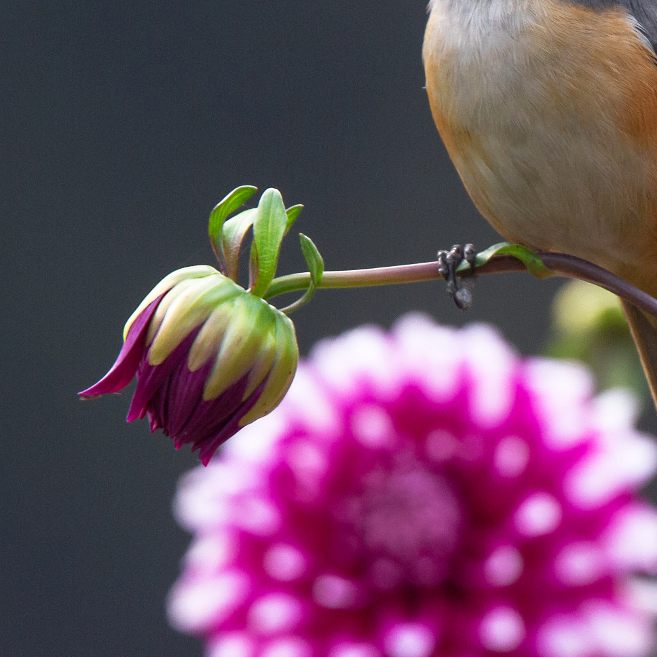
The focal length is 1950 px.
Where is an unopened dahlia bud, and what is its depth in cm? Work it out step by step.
Pixel: (213, 336)
Endpoints: (165, 434), (279, 195)
Span in the image = sqrt((279 - 165)**2 + (434 - 195)**2) = 265 px
Real span ~ 6.1 cm
Distance from the camera = focal length * real span / span in the image = 1950 * 6.1 / 265 = 44.9 cm
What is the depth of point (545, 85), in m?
0.550
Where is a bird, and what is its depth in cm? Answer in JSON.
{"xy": [577, 123], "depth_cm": 54.7}
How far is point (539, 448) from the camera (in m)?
0.559
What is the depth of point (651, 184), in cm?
56.0
